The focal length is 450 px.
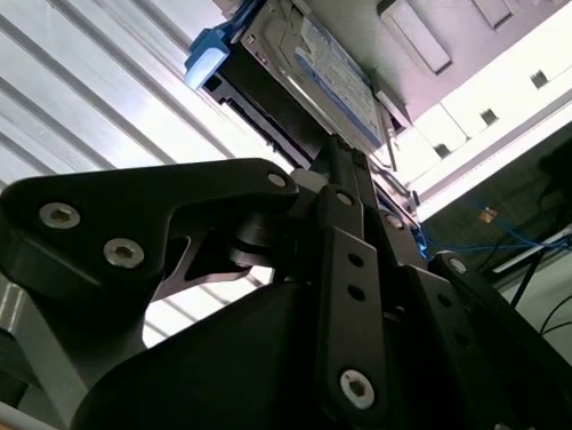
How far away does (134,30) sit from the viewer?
0.297 metres

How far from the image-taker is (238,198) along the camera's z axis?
10.3 centimetres

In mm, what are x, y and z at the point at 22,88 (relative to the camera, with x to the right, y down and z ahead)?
(-189, -91, 326)

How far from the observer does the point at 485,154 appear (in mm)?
328

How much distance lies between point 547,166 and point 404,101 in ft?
3.571

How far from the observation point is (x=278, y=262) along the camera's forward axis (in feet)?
0.373

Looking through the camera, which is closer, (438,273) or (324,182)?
(438,273)

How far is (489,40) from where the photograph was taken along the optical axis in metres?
0.274

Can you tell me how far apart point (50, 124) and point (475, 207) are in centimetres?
119.0

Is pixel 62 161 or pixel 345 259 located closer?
pixel 345 259

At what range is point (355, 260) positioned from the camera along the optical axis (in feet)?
0.316

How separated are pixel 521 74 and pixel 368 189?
0.221 meters

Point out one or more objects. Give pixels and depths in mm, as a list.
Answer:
- disk (327,69): 212 mm

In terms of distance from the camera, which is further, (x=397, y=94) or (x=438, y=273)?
(x=397, y=94)

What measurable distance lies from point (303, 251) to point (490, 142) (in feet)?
0.874

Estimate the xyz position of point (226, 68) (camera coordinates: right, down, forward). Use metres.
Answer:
(-0.020, -0.049, 0.151)

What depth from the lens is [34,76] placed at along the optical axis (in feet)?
1.052

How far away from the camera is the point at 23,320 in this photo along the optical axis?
0.078 m
